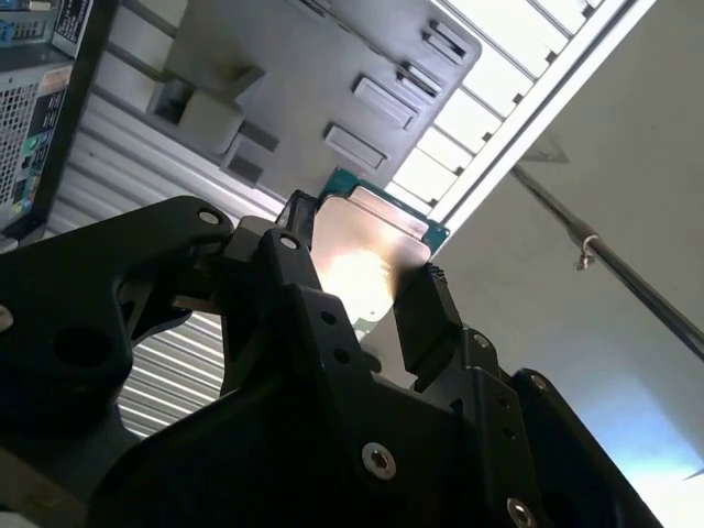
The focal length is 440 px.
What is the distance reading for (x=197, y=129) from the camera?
0.249 metres

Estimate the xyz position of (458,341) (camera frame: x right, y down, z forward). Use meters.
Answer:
(0.029, 0.021, 0.119)

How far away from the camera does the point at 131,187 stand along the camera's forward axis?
1.375ft

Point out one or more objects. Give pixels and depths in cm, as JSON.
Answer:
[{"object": "grey fixture plate", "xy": [298, 77], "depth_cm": 36.5}, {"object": "cpu", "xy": [369, 256], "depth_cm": 14.6}]

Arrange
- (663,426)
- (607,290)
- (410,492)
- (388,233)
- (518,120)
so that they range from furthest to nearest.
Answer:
1. (663,426)
2. (607,290)
3. (518,120)
4. (388,233)
5. (410,492)

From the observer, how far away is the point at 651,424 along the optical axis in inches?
75.45

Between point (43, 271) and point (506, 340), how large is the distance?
5.592 feet

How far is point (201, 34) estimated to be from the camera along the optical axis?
348mm

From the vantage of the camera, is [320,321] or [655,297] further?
[655,297]

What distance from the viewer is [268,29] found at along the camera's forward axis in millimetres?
346

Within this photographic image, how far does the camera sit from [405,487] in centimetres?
6.1

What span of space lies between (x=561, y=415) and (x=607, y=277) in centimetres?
161.3

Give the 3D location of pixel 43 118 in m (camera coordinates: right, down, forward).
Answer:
(-0.246, -0.116, 0.344)

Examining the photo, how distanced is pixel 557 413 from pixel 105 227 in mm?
107

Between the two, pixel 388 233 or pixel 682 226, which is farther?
pixel 682 226

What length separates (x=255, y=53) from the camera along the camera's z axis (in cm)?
35.5

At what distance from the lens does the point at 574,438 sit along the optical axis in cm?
9.5

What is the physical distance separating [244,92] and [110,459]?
280 mm
